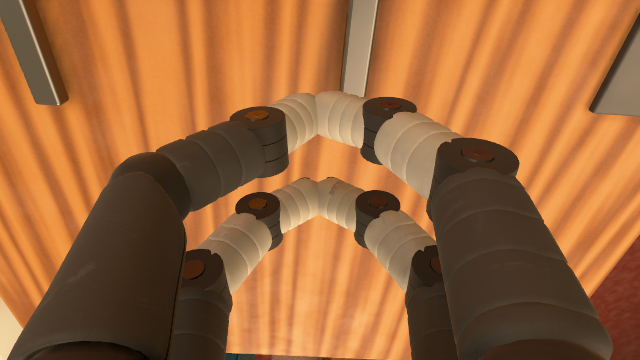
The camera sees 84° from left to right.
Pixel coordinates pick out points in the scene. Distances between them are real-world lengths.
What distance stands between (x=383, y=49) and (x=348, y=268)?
0.772 feet

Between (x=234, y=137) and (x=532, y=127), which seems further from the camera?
(x=532, y=127)

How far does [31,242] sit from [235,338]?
10.22 inches

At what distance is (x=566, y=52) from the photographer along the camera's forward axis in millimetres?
259

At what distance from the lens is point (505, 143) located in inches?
11.91

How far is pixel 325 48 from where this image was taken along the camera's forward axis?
0.851 feet

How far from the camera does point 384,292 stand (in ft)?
1.36

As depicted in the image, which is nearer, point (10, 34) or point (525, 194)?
point (525, 194)

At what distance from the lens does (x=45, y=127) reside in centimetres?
29.8

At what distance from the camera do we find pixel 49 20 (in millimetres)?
250

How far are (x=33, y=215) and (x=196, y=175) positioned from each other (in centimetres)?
37.3

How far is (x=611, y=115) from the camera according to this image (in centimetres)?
28.7

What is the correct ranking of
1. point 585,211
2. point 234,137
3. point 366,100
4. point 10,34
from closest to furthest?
point 234,137 < point 366,100 < point 10,34 < point 585,211

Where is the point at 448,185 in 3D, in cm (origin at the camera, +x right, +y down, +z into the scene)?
(2.7, 0.1, 7.5)

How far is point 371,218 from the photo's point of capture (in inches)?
4.80

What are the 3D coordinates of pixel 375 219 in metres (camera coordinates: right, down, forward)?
(0.019, 0.013, 0.121)

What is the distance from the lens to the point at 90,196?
0.34 m

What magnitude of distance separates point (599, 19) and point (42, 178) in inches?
18.51

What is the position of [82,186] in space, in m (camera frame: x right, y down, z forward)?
(-0.222, 0.006, 0.332)

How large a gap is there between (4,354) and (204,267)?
0.66 m

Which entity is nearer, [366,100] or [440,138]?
[440,138]

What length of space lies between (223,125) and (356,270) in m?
0.33

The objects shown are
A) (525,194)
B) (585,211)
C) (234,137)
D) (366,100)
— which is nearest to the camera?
(525,194)
